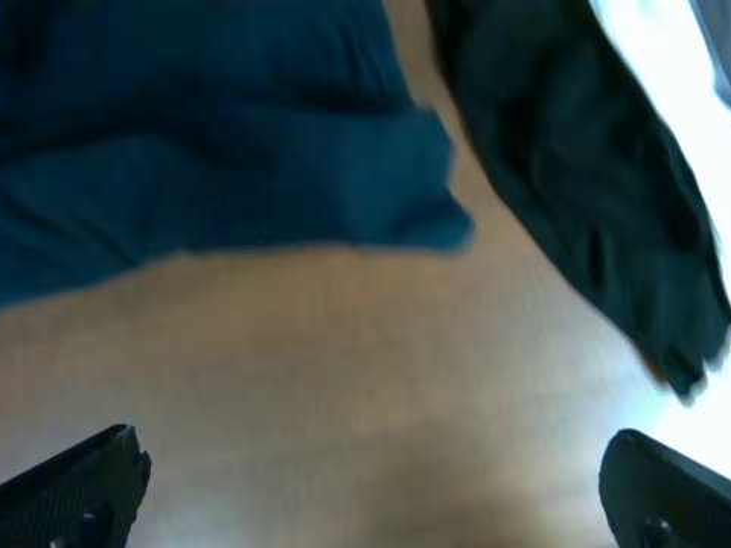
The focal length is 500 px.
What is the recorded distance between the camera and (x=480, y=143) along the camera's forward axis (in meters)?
0.301

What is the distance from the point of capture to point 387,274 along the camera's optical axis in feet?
1.051

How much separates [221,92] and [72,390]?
23.4 cm

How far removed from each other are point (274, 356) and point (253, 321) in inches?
1.08

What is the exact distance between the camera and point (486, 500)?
0.321 metres

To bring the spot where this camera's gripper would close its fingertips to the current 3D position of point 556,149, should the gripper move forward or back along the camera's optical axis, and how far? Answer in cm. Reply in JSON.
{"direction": "forward", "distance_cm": 17.9}

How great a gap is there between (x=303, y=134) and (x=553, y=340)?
200mm

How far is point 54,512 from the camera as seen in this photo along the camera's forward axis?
0.070m

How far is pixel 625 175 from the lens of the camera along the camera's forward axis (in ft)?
0.925

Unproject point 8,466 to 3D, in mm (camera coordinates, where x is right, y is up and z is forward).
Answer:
(-261, -141, 361)

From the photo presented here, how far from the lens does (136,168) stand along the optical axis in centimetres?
29.8

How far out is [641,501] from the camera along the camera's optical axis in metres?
0.082

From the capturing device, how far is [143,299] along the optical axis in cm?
34.2

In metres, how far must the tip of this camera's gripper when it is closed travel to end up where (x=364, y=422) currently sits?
0.241

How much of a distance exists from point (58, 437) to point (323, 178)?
0.268 meters

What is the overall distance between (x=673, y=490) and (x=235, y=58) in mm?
320

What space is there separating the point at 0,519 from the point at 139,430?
1.046 ft

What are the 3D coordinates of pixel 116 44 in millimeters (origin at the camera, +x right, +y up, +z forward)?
(-158, 145, 312)

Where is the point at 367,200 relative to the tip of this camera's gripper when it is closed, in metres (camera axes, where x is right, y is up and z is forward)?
(0.000, 0.080, 0.207)

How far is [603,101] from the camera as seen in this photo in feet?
0.903

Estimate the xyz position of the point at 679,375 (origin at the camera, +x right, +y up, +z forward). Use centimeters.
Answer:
(19.1, -6.1, 29.6)

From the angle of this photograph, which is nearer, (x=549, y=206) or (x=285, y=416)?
(x=549, y=206)

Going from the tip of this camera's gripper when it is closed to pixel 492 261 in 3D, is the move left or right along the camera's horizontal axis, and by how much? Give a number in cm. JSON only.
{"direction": "right", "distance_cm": 7.9}

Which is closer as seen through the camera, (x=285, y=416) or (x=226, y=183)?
(x=226, y=183)

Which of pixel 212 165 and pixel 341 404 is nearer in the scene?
pixel 212 165
